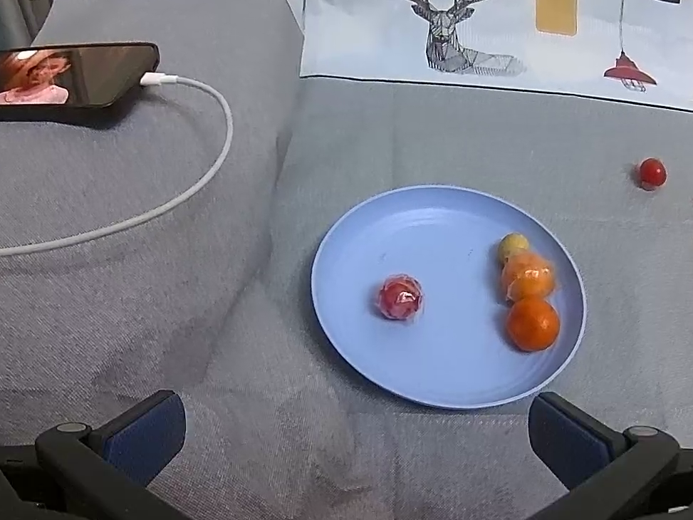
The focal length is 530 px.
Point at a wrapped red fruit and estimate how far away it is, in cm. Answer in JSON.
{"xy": [400, 298], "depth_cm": 36.2}
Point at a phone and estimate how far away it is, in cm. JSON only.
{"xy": [48, 83], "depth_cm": 28.3}
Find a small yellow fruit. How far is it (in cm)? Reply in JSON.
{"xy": [514, 244], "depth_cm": 40.0}
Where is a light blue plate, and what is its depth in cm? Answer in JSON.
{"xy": [433, 383], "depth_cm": 34.4}
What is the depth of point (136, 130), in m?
0.289
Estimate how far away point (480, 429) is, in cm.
32.7
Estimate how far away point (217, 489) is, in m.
0.223
